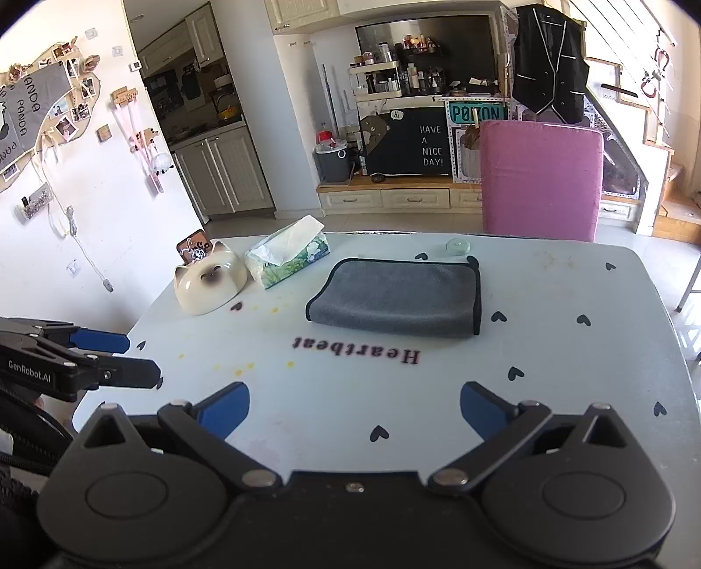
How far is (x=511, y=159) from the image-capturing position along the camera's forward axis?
1.533 metres

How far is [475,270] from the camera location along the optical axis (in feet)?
1.930

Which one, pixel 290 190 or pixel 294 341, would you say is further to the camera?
pixel 290 190

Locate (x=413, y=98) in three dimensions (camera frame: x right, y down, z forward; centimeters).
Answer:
(35.1, -129.6, 174.2)

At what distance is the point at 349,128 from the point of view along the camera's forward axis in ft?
7.840

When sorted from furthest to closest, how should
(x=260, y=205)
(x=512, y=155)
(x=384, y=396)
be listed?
(x=260, y=205) > (x=512, y=155) > (x=384, y=396)

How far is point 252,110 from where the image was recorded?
2.000m

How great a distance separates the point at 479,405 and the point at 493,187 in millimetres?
1858

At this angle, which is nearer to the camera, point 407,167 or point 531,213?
point 531,213

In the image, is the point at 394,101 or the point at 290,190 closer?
the point at 394,101

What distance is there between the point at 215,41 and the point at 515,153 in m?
2.200

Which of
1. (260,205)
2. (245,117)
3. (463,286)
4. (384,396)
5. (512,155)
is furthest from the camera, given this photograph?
(260,205)

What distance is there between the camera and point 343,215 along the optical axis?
2444 millimetres

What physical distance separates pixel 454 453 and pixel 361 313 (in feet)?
0.907

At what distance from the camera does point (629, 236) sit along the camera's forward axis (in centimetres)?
166.3

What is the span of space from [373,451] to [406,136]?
2.055 metres

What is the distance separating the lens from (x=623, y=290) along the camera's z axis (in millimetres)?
479

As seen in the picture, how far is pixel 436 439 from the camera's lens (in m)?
0.386

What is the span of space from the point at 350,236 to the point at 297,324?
29.3 cm

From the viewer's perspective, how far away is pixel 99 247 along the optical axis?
3.068 feet

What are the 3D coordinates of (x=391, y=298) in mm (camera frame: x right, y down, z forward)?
(61, -10, 580)

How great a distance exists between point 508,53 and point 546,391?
185.3cm

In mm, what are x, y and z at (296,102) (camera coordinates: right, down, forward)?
(-430, -1425, 1955)
